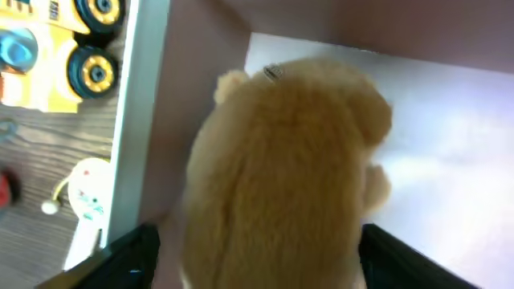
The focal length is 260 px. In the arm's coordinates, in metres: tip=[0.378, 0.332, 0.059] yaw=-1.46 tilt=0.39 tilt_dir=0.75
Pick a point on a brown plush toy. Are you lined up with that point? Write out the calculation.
Brown plush toy: pixel (281, 177)
Spot straight below the gripper: (254, 239)
Gap right in the picture ≈ 0.012 m
Gap up in the picture ≈ 0.027 m
Picture right, in the arm's axes = (cos(yaw), sin(yaw)) = (cos(-1.46), sin(-1.46)) = (0.111, -0.994)
Picture up, in the arm's axes = (-sin(yaw), cos(yaw)) = (0.994, 0.111)
Move = gap right × picture right + gap up × picture up = 0.012 × (0.111, -0.994) + 0.027 × (0.994, 0.111) = (0.028, -0.009) m
Goal = tip + move = (0.378, 0.332) + (0.028, -0.009) = (0.406, 0.323) m
Length of the move = √(0.028² + (-0.009)²) = 0.029 m
Lined up (within 0.02 m)? 0.029 ≥ 0.02, so no
